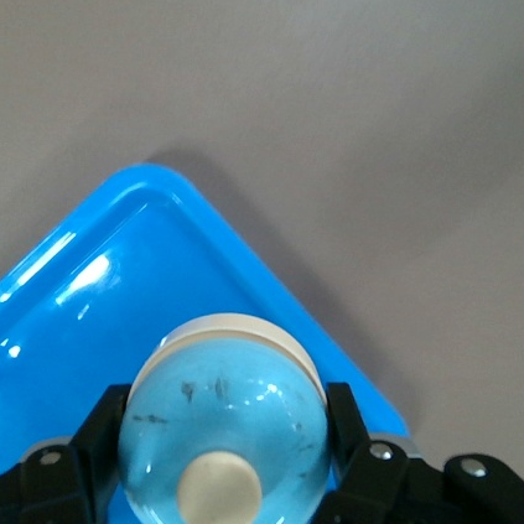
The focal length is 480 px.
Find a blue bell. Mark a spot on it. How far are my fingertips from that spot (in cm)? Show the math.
Where the fingertips would meet: pixel (227, 403), depth: about 16.4 cm
Blue bell: pixel (222, 426), depth: about 11.6 cm
Ahead = object depth - fingertip depth = 11.6 - 16.4 = -4.8 cm
Right of the fingertips: about 0.2 cm
Down from the fingertips: about -1.1 cm
Straight-line distance = sqrt(ahead^2 + right^2 + down^2) = sqrt((-4.8)^2 + 0.2^2 + (-1.1)^2) = 4.9 cm
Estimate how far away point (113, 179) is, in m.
0.281
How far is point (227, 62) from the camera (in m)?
0.304
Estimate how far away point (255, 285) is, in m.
0.292
